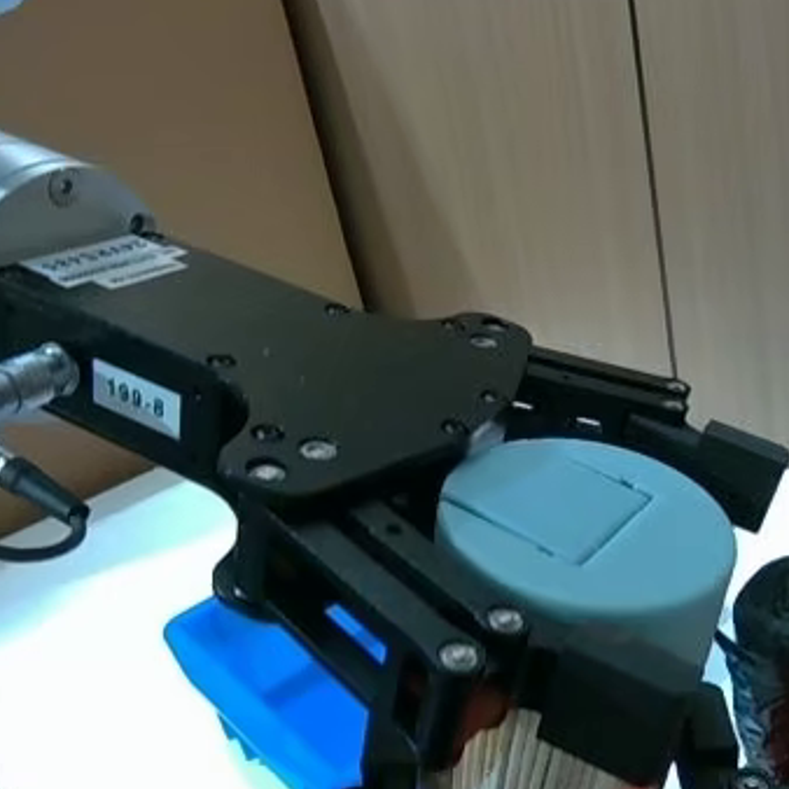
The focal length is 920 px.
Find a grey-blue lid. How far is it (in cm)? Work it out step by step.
Location: (591, 535)
Edge pixels: (446, 481), (727, 584)
Size in the image = √((727 − 446)² + (584 − 481)²) = 299 px
Real size ≈ 4.8 cm
Depth = focal length × real size ÷ size in the image = 920 × 4.8 ÷ 299 = 14.8 cm
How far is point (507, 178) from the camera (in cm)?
73.5
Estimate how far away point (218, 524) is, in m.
0.705
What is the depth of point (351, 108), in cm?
84.7
